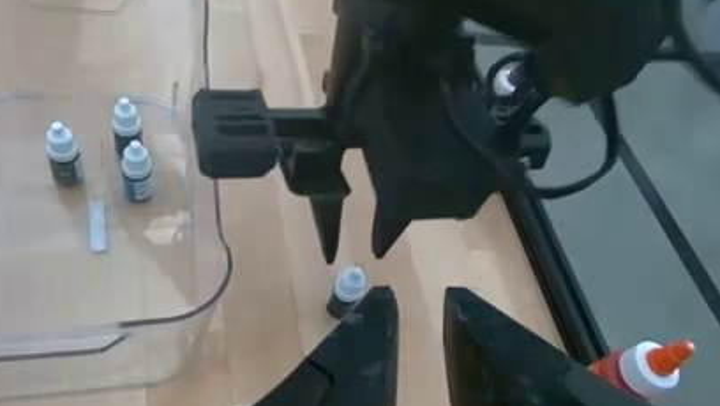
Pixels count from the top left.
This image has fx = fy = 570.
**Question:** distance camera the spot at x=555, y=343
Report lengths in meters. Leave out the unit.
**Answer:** 0.418

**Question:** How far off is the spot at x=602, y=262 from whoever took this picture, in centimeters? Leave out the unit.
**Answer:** 166.2

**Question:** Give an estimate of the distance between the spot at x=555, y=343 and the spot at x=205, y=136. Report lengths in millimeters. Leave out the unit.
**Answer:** 301

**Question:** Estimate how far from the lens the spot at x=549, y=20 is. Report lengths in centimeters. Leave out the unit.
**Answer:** 19.1

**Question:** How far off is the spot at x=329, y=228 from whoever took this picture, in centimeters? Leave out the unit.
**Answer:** 31.4

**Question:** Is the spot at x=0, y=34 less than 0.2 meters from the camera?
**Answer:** No

